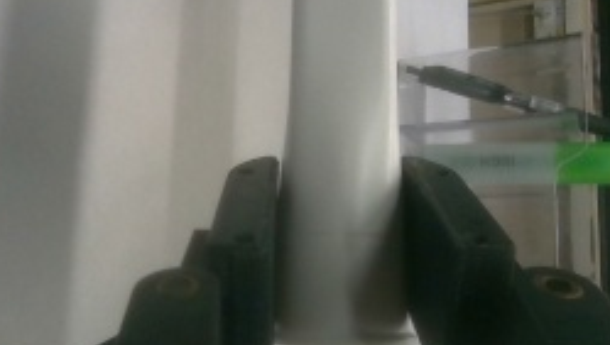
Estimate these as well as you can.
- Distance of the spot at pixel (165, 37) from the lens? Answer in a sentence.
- From the lens, the spot at pixel (165, 37) is about 15.1 cm away.
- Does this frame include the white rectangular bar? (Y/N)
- Y
